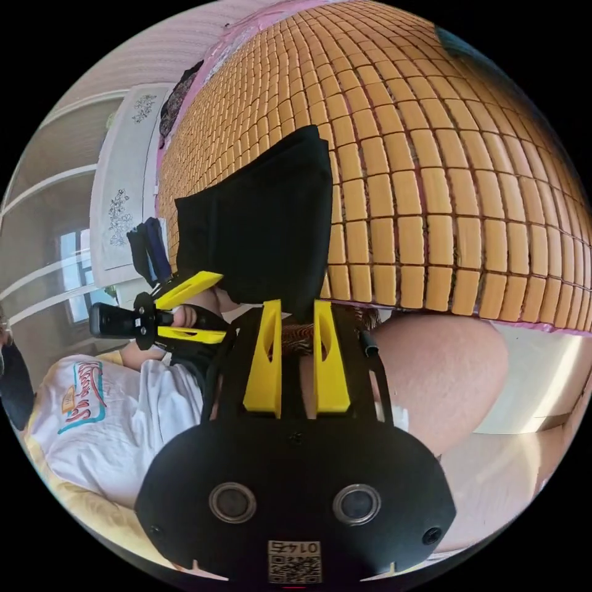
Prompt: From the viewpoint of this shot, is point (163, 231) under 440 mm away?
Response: no

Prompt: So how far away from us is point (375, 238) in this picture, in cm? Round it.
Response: 15 cm

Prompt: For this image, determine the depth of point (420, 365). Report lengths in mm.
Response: 114 mm

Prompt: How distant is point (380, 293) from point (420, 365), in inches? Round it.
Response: 3 in

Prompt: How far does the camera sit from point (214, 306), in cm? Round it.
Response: 62 cm

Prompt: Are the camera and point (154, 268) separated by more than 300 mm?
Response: yes

